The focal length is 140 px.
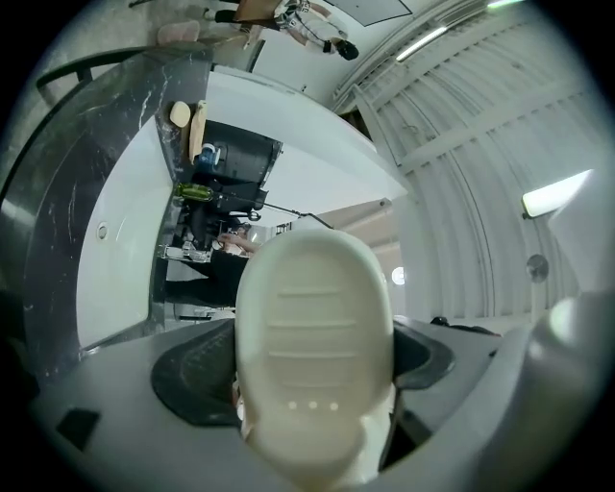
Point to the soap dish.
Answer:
(312, 356)

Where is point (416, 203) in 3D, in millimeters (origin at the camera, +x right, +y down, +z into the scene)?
(1375, -573, 1568)

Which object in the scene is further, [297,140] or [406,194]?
[406,194]

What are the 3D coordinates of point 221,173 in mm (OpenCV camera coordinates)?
(-900, -764, 1256)

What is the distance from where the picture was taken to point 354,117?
238.1 centimetres

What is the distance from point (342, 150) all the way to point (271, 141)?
0.661 metres

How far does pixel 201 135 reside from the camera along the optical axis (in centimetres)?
38.0

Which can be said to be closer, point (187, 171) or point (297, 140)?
point (187, 171)

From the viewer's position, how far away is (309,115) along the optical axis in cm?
77.5

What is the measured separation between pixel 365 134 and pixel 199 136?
113.41 inches

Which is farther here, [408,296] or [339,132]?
[408,296]

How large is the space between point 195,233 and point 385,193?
2.102m

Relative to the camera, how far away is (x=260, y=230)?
19.900 ft

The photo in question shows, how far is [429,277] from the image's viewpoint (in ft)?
4.436

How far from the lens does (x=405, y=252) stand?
1.446 m

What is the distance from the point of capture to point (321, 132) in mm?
841

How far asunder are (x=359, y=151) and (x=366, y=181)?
37.6 centimetres

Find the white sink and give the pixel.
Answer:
[115,258]

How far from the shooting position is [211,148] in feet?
1.551
